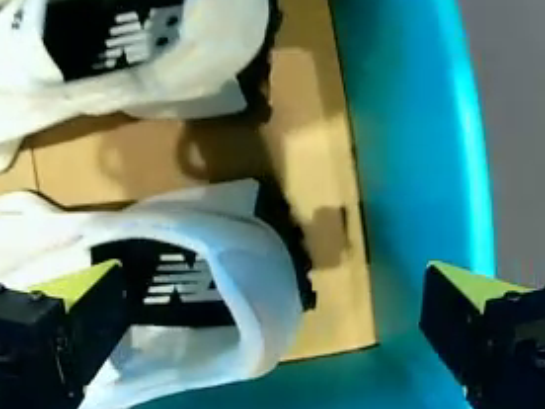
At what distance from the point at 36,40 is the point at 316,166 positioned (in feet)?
0.576

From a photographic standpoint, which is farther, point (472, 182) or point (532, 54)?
point (532, 54)

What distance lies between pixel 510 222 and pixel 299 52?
0.200m

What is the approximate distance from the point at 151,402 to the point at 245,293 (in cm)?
14.6

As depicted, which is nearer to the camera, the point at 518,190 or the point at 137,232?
the point at 137,232

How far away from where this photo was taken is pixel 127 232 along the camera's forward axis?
170 mm

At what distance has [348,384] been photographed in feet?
0.782

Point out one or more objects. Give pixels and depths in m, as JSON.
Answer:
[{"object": "shoe", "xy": [166, 299], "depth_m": 0.219}]

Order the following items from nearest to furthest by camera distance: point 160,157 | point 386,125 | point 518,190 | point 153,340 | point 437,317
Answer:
point 437,317 → point 386,125 → point 153,340 → point 160,157 → point 518,190

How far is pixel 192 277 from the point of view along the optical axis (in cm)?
21.8

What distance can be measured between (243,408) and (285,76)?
8.05 inches

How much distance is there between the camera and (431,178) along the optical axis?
0.154m

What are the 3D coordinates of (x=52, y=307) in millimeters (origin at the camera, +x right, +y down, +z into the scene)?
(-45, 23, 77)

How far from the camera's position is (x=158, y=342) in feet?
0.693

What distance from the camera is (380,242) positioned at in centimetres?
23.8

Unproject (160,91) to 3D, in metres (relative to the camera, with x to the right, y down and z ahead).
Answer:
(-0.048, -0.047, 0.168)

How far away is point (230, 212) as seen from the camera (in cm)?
21.6

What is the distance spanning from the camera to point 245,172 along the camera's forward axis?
25.6cm
